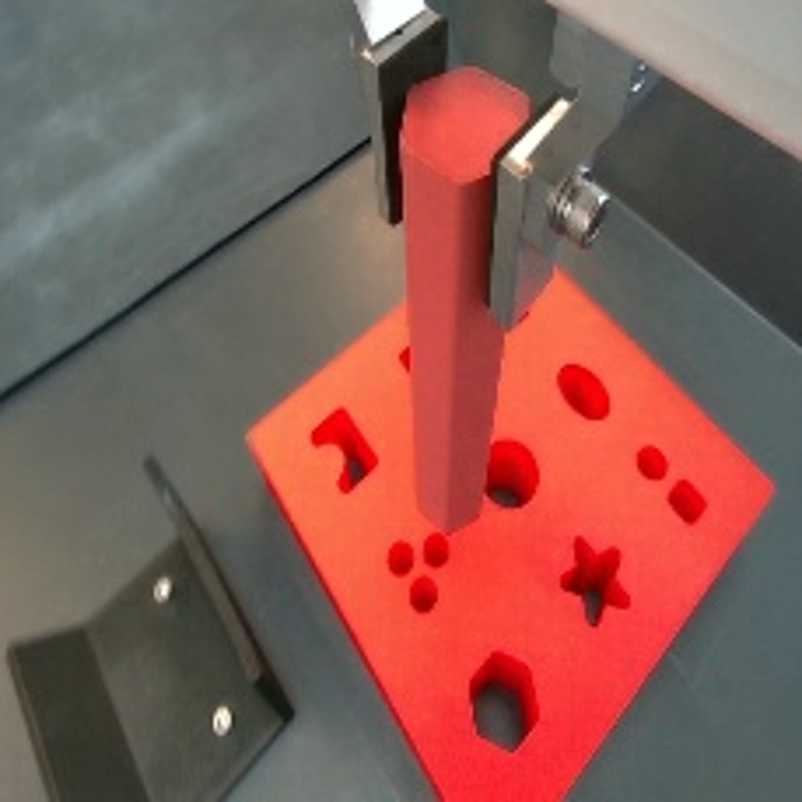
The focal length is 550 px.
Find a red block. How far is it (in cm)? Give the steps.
Location: (625, 502)
Edge pixels: (363, 653), (662, 378)
Apparent size = √((662 − 363)² + (653 − 378)²) = 406 px
Real size ≈ 22.4 cm
Distance = focal length × real size ÷ apparent size = 550 × 22.4 ÷ 406 = 30.3 cm
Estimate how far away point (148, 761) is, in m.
0.297
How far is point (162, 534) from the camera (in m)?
0.365
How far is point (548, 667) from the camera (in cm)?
27.7
